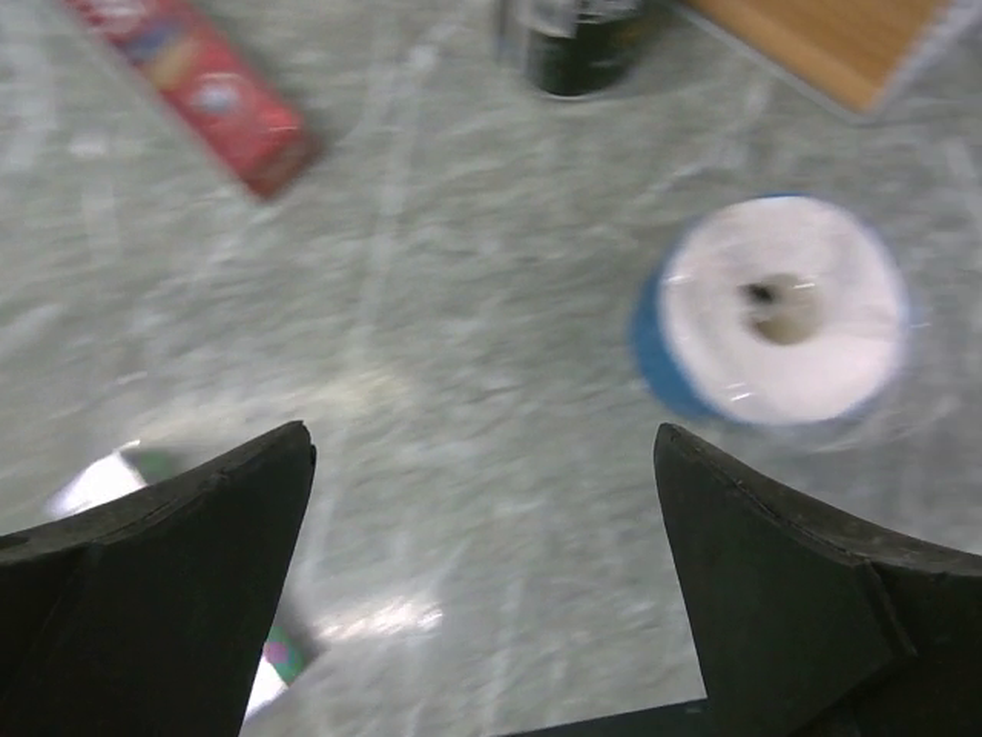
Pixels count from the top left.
Prompt: In 'from the camera, the blue-wrapped paper towel roll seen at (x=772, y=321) is on the ___ of the red packet seen at (x=257, y=134)', which option is incorrect, left or right?
A) left
B) right
Response: A)

Prompt: Suppose the camera were aimed squarely at the blue-wrapped paper towel roll. Which way, left or right, should it pan to center the red packet seen at (x=257, y=134)?
A) left
B) right
Response: A)

